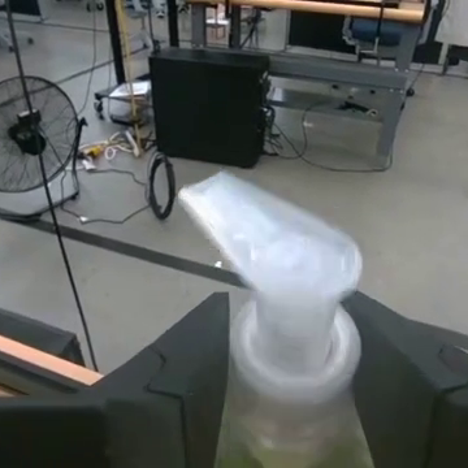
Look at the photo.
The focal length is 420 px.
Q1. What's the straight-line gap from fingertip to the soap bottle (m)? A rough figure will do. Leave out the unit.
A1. 0.03

